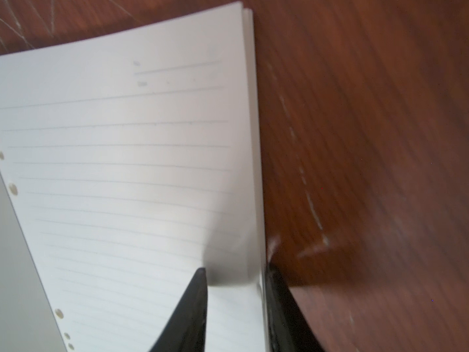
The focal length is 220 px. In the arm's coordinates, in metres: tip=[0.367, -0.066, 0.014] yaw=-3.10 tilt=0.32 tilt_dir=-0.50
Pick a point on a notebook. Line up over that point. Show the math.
Notebook: pixel (121, 167)
Where the gripper would land: (244, 278)
Error right in the picture ≈ -0.056 m
Error up in the picture ≈ 0.043 m
Picture right, in the arm's axes = (cos(yaw), sin(yaw)) = (cos(-3.10), sin(-3.10)) = (-0.999, -0.042)
Picture up, in the arm's axes = (-sin(yaw), cos(yaw)) = (0.042, -0.999)
Move = error right · picture right + error up · picture up = -0.056 · (-0.999, -0.042) + 0.043 · (0.042, -0.999) = (0.058, -0.041) m
New position = tip + move = (0.367, -0.066) + (0.058, -0.041) = (0.425, -0.107) m
Length of the move = √(0.058² + (-0.041)²) = 0.071 m
Lined up already (within 0.02 m)? 0.071 ≥ 0.02, so no
